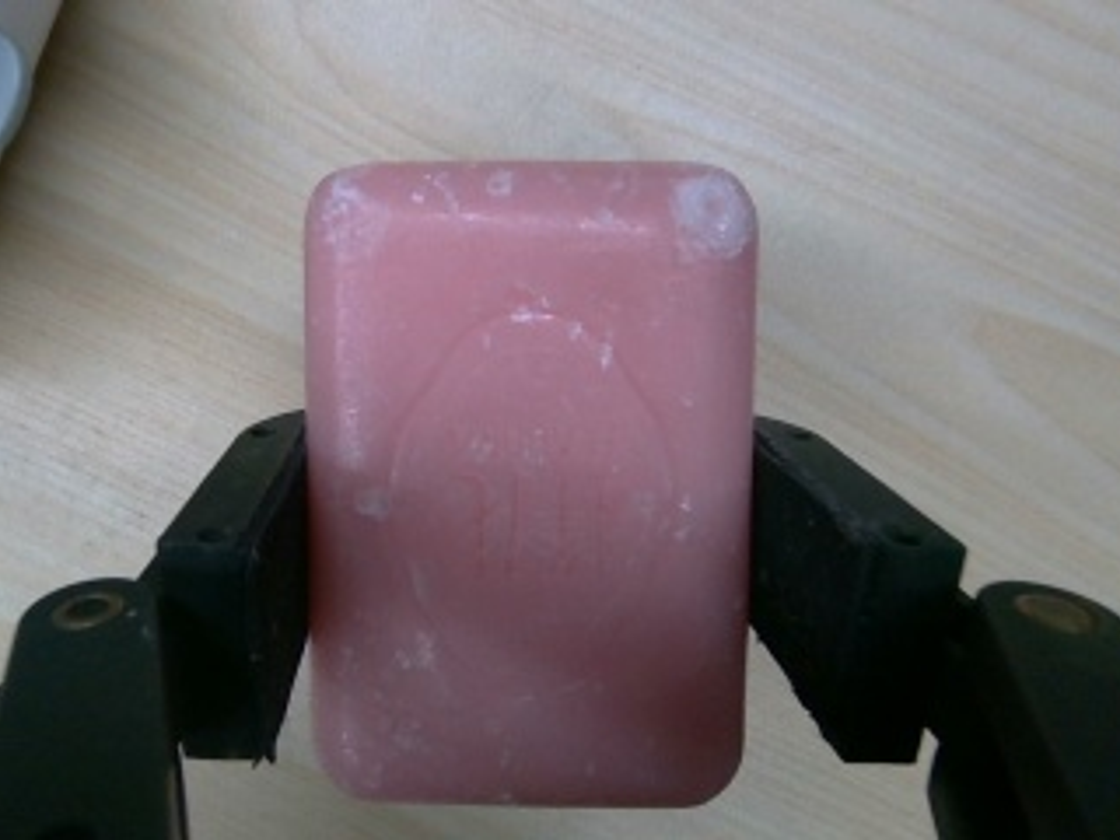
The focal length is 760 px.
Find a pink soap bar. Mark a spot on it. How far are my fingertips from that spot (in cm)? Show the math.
Where the fingertips would meet: pixel (516, 478), depth: about 11.2 cm
Pink soap bar: pixel (533, 288), depth: about 8.1 cm
Forward = object depth - fingertip depth = 8.1 - 11.2 = -3.1 cm
Right of the fingertips: about -0.1 cm
Down from the fingertips: about -2.3 cm
Distance = sqrt(forward^2 + right^2 + down^2) = sqrt((-3.1)^2 + (-0.1)^2 + (-2.3)^2) = 3.9 cm
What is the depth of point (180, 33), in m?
0.155
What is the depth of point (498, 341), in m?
0.082
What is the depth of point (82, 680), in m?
0.059
